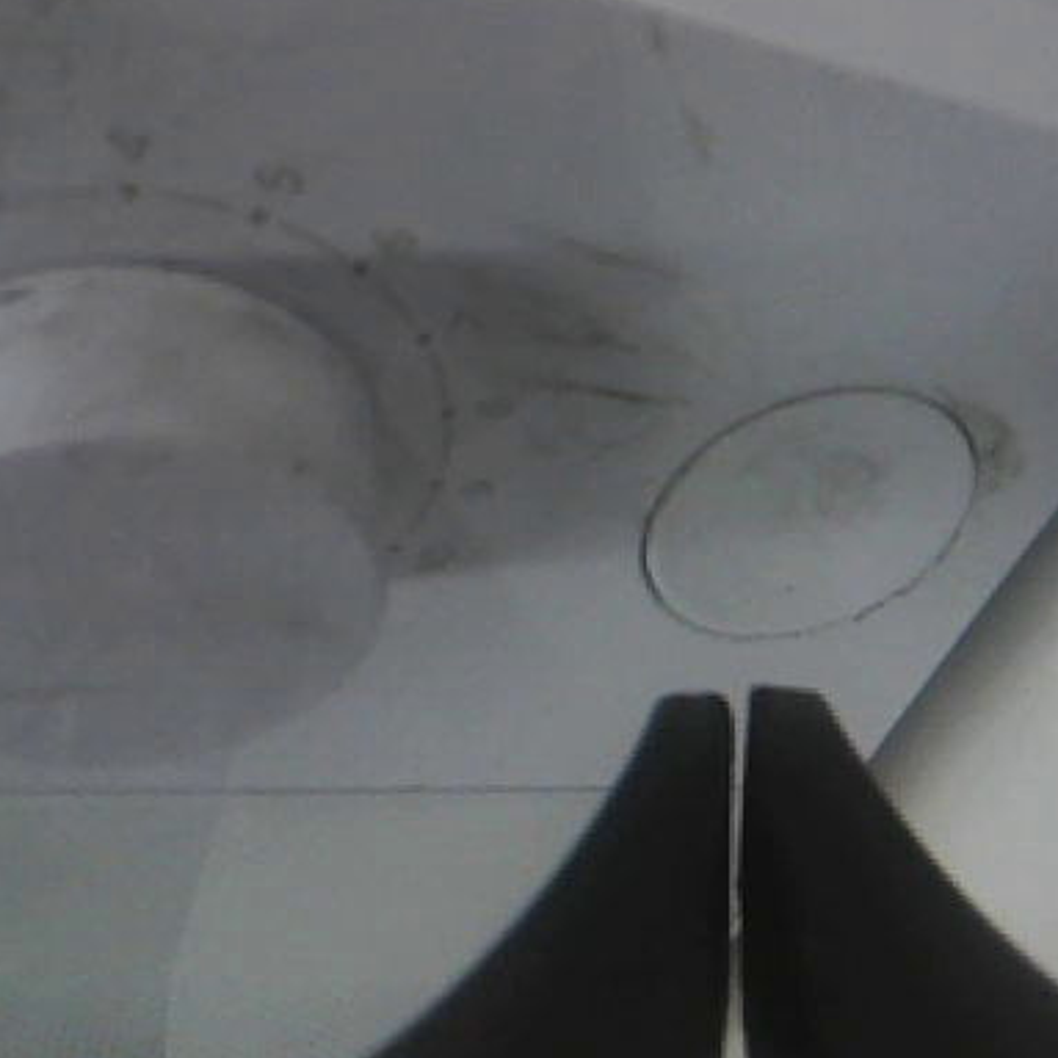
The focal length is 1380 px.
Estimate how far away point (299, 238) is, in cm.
10.1
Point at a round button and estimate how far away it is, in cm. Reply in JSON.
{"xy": [813, 515], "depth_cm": 13.9}
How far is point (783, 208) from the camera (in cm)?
11.2
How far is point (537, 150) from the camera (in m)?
0.10
